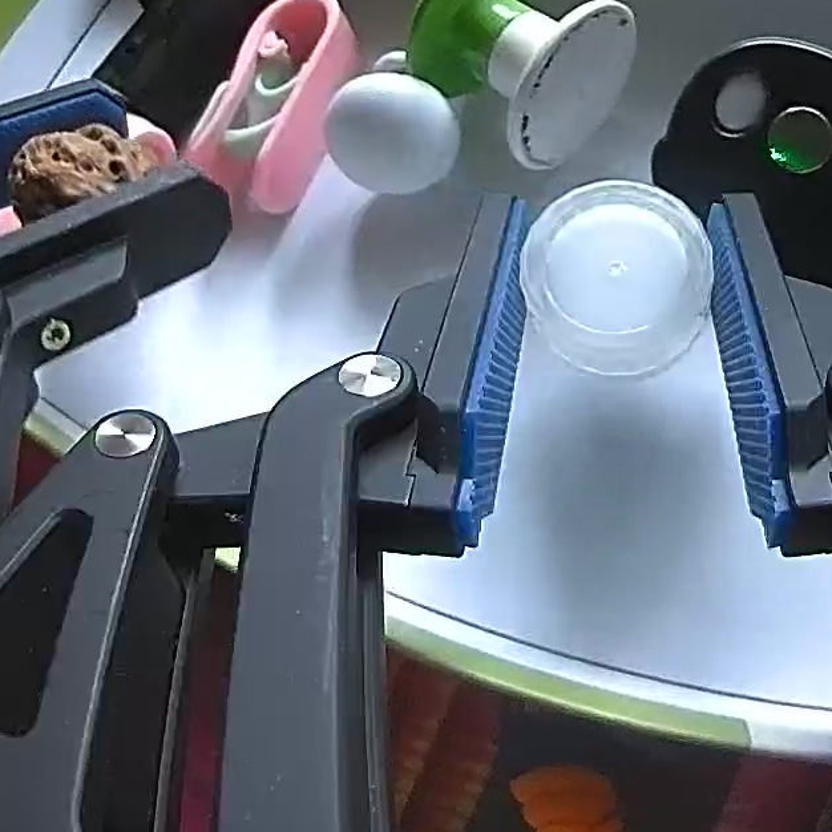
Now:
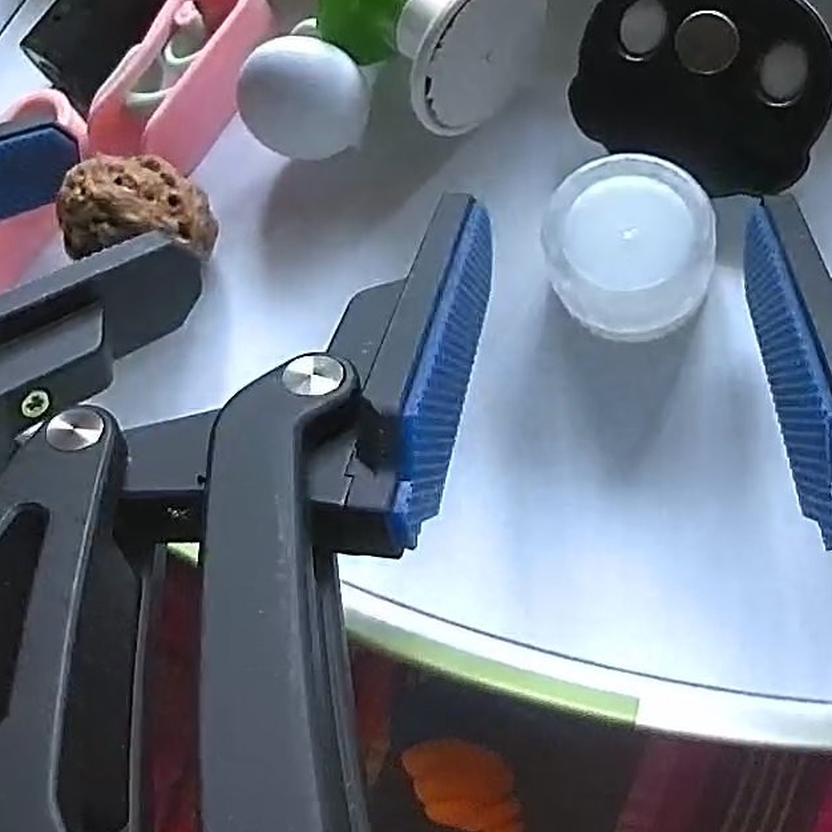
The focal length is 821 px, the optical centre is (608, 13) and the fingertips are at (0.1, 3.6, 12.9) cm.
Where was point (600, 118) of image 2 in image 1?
[687, 159]
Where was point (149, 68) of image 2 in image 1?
[240, 104]
